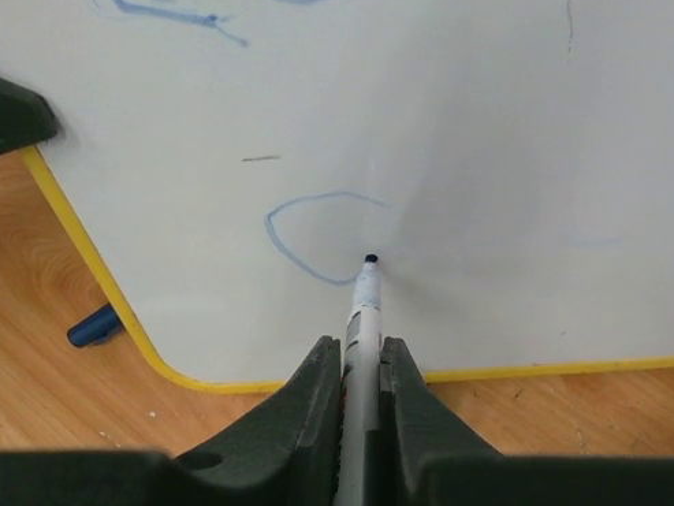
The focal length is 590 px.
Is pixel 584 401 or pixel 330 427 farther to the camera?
pixel 584 401

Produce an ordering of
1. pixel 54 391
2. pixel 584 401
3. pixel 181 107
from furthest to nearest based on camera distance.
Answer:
1. pixel 54 391
2. pixel 584 401
3. pixel 181 107

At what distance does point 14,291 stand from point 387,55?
0.810 ft

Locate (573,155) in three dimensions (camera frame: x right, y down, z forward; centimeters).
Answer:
(6.8, -2.8, 16.3)

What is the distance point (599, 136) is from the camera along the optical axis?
159 millimetres

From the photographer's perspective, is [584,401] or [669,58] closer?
[669,58]

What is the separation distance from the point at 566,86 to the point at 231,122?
0.091 meters

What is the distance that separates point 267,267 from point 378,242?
3.9cm

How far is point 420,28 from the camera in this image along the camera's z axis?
0.146 meters

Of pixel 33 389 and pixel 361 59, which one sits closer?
pixel 361 59

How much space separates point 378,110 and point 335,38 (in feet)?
0.072

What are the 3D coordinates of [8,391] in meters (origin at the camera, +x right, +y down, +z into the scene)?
(-0.159, 0.068, 0.297)

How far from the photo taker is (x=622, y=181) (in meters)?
0.166

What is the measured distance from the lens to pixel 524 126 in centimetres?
15.9

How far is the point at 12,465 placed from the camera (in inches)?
1.38

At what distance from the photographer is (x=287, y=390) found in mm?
105

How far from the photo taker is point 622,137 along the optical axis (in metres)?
0.158

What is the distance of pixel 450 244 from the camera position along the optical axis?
0.614 feet

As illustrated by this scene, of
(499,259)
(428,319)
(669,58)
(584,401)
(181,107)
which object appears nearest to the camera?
(669,58)

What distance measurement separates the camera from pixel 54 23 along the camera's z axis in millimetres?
154

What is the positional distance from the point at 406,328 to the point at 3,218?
0.231 meters

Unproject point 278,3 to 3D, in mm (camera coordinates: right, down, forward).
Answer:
(-14, -60, 146)

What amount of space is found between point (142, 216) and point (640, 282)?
0.164 m
